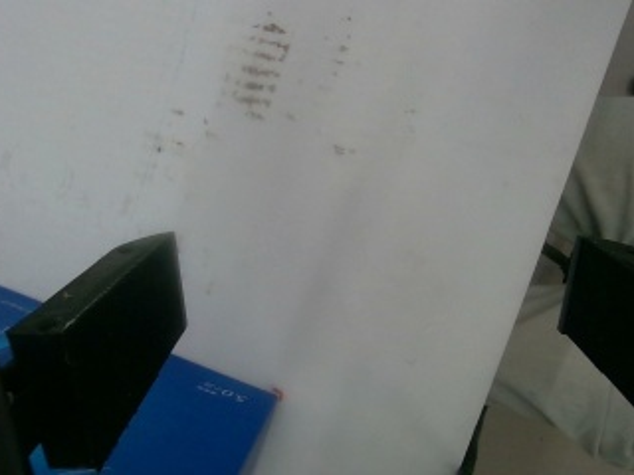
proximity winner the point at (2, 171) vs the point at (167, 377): point at (167, 377)
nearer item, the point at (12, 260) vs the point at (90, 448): point at (90, 448)
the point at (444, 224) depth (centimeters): 31.2
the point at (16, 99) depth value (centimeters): 34.3
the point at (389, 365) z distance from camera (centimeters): 31.8
